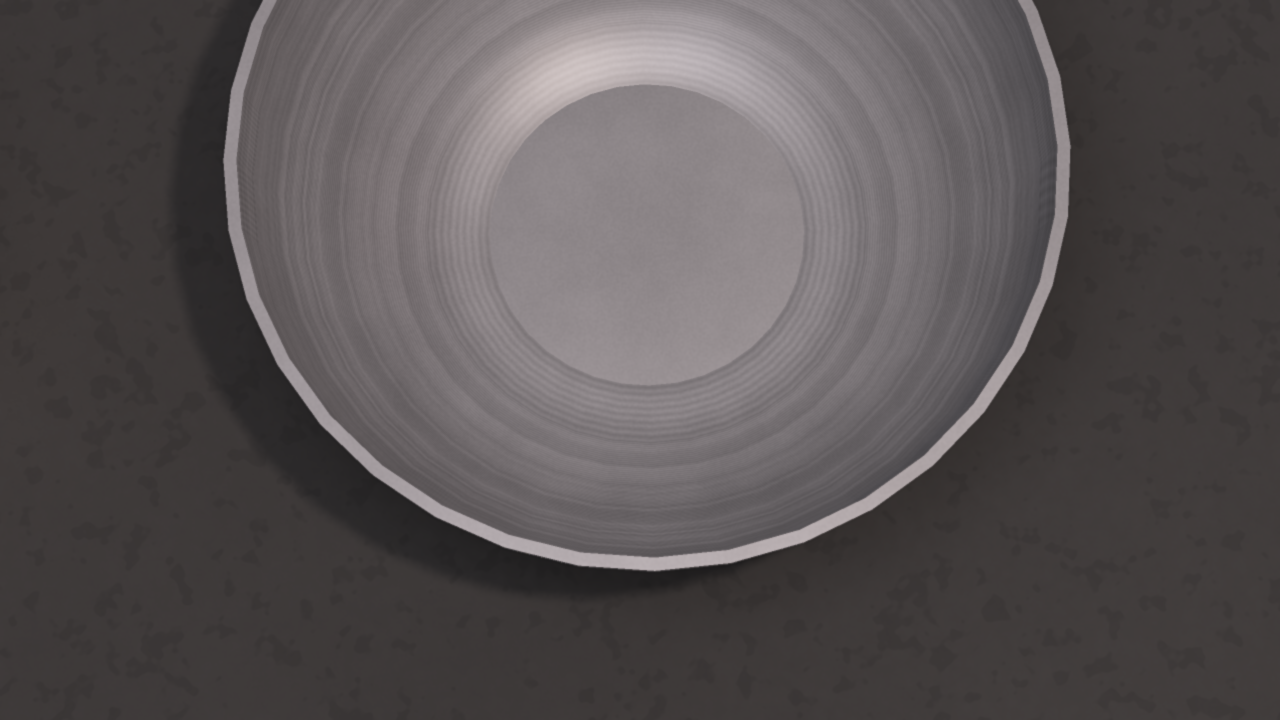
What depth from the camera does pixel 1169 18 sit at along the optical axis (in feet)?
2.512

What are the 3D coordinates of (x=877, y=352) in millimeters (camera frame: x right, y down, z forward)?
(59, -2, 727)

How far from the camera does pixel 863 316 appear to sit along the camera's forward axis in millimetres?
735

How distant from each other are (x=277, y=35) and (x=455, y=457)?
4.32 inches

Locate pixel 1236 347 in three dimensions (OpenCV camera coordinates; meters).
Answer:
(0.151, -0.003, 0.744)

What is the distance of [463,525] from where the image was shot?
66.3cm

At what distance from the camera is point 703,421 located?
0.732m

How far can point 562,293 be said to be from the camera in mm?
743

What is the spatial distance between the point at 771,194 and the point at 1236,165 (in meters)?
0.120

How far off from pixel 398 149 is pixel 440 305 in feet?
0.135

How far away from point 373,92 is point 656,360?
0.098m

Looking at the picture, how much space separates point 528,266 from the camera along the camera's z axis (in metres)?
0.745

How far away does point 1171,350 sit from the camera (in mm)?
743

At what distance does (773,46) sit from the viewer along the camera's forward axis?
75.4cm

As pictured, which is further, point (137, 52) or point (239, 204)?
point (137, 52)

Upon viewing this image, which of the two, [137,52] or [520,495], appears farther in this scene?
[137,52]

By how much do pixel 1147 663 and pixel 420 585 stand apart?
0.181 metres

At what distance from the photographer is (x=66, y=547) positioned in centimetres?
73.1

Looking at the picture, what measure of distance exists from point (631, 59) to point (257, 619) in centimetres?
17.2

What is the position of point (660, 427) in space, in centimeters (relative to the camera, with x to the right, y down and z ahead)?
(0.5, 1.7, 73.2)
